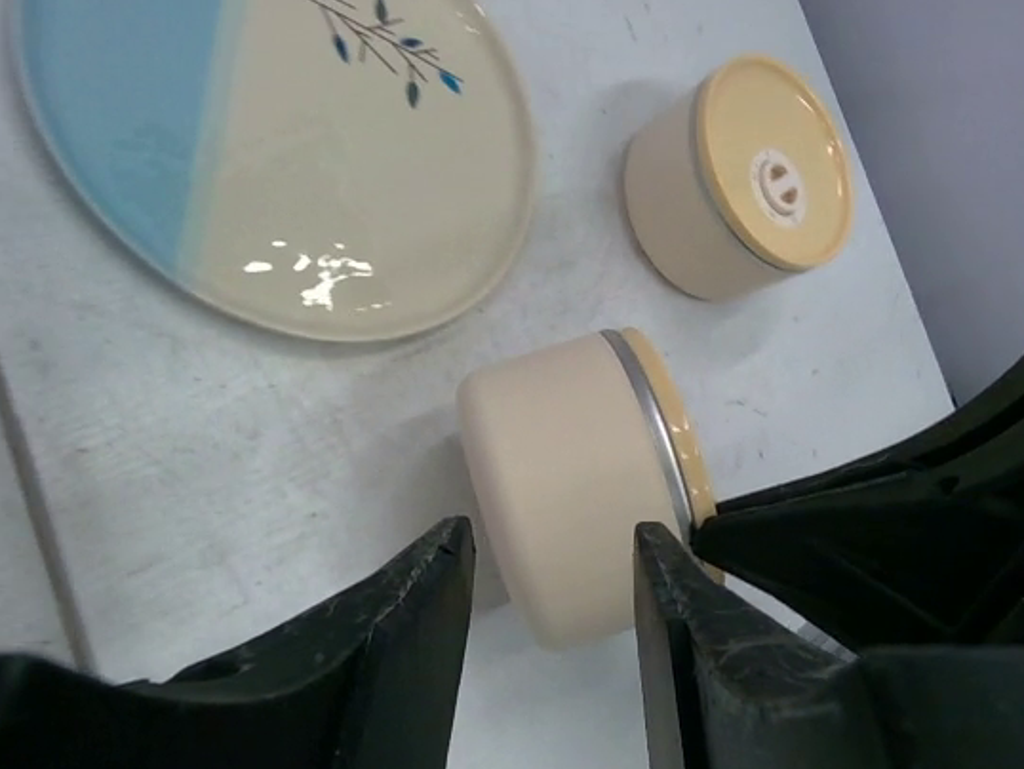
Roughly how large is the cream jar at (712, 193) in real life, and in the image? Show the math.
Real size ≈ 13.1 cm
Edge pixels: (634, 233), (837, 131)
Size in pixels = √((837 − 634)² + (233 − 131)²) = 227 px
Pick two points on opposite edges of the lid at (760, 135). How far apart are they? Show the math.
Real size ≈ 11.1 cm
Edge pixels: (725, 66), (823, 261)
Size in pixels = √((823 − 725)² + (261 − 66)²) = 218 px
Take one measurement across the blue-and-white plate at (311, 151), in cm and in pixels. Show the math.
Real size ≈ 19.8 cm
Edge pixels: (61, 164), (533, 164)
Size in pixels = 533 − 61 = 472 px
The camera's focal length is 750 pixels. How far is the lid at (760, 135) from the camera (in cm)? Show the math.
Depth = focal length × real size / size in pixels = 750 × 11.1 / 218 = 38.2 cm
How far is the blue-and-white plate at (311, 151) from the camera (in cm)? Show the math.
Depth = focal length × real size / size in pixels = 750 × 19.8 / 472 = 31.5 cm
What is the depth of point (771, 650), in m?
0.082
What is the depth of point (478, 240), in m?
0.351
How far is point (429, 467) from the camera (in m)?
0.331
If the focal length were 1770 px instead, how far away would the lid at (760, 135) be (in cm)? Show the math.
Depth = focal length × real size / size in pixels = 1770 × 11.1 / 218 = 90.1 cm
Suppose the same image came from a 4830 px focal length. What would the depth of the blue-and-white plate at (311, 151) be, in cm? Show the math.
Depth = focal length × real size / size in pixels = 4830 × 19.8 / 472 = 202.6 cm
